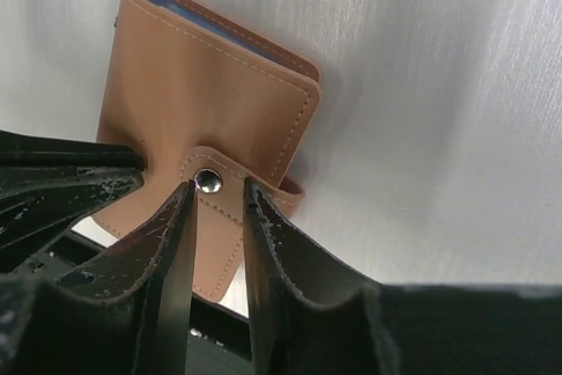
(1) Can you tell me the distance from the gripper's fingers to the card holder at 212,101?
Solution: Approximately 2.9 cm.
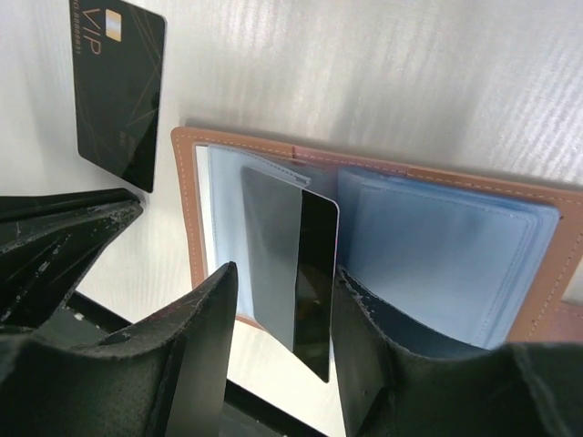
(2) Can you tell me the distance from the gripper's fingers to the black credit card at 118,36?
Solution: Approximately 12.4 cm.
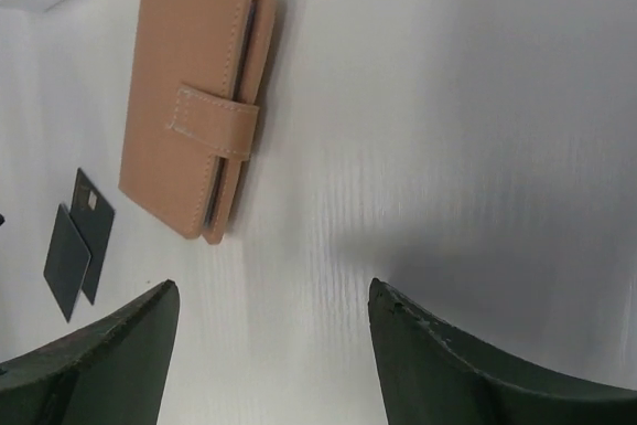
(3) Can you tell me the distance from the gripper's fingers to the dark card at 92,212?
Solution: Approximately 18.9 cm.
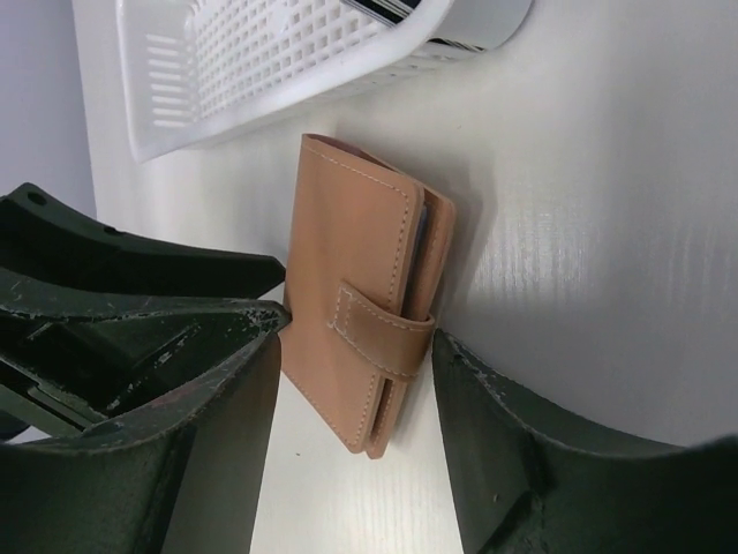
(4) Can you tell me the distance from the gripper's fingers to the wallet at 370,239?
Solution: Approximately 3.4 cm.
